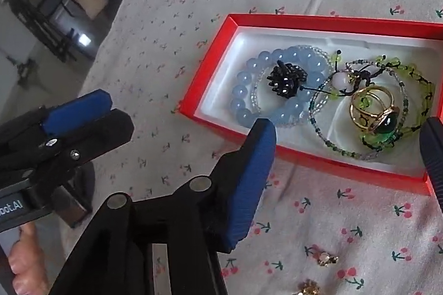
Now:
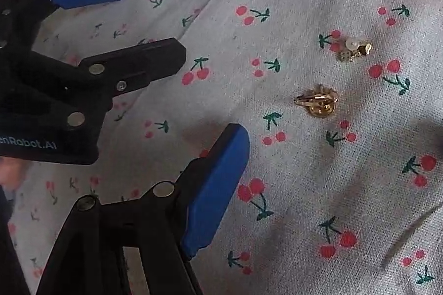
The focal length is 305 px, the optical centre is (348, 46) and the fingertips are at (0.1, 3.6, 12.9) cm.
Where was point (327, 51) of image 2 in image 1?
[310, 258]
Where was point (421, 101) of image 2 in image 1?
[373, 292]
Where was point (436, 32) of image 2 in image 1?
[383, 245]
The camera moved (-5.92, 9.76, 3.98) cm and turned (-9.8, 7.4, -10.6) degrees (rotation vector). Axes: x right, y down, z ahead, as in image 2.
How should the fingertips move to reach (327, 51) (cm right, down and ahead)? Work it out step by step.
Same point in image 1: (310, 258)
Lens distortion: too large to triangulate
Estimated depth ≈ 13.6 cm
Right of the camera = (x − centre x) × depth ÷ focal length = (327 − 348) × 13.6 ÷ 305 = -0.9 cm
Down from the camera = (y − centre y) × depth ÷ focal length = (51 − 46) × 13.6 ÷ 305 = 0.2 cm
From the fingertips = (right, down, depth) − fingertips = (-0.9, 0.2, 13.6) − (0.1, 3.6, 12.9) = (-1.0, -3.4, 0.7) cm
If I closed now, would that point be between the fingertips? no
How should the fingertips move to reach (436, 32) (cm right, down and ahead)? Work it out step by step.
Same point in image 1: (383, 245)
Lens distortion: too large to triangulate
Estimated depth ≈ 13.3 cm
Right of the camera ≈ 4.0 cm
Down from the camera ≈ -0.6 cm
From the fingertips = (right, down, depth) − fingertips = (4.0, -0.6, 13.3) − (0.1, 3.6, 12.9) = (3.9, -4.2, 0.4) cm
If I closed now, would that point be between the fingertips? no
